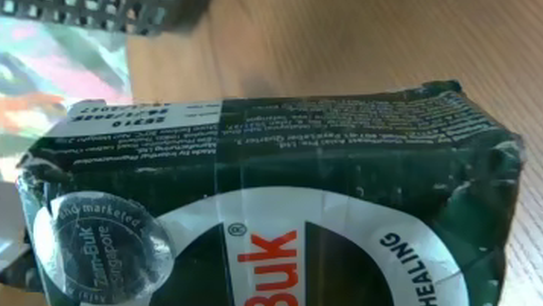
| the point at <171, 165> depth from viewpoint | 6.3 centimeters |
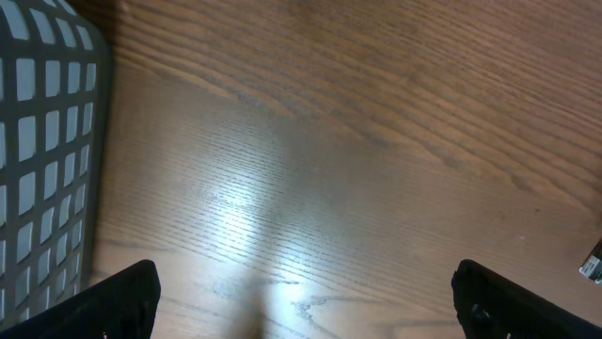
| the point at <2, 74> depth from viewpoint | 15.5 centimeters |
